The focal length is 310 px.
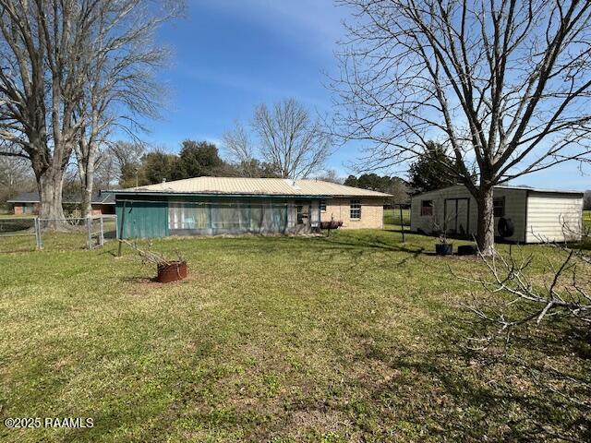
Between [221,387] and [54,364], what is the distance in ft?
6.33

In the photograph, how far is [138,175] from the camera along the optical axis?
39562 millimetres

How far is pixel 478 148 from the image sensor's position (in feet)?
30.1

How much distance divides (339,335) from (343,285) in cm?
250

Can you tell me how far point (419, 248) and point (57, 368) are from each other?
442 inches

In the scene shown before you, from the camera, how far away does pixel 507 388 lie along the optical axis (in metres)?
2.88

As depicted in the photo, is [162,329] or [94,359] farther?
[162,329]

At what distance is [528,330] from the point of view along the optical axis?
4.18 m

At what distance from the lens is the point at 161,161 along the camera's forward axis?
125ft

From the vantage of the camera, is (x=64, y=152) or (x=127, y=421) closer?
(x=127, y=421)

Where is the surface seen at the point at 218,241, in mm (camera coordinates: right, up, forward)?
(-3438, -885, 13867)

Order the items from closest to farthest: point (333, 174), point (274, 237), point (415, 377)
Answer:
point (415, 377), point (274, 237), point (333, 174)

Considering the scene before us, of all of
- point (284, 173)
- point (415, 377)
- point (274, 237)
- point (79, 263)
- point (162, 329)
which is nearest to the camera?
point (415, 377)

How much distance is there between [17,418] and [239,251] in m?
8.55

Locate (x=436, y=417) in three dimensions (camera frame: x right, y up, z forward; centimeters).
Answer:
(113, -157, 249)

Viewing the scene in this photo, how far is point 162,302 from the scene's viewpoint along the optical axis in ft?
17.6

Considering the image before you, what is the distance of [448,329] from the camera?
4215 millimetres

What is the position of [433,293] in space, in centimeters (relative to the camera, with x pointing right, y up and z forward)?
(262, -138, 591)

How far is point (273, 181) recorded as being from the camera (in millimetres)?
21781

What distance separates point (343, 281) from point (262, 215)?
10493mm

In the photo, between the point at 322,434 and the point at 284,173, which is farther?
the point at 284,173

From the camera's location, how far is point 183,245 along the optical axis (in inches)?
482

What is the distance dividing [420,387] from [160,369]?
2.58m
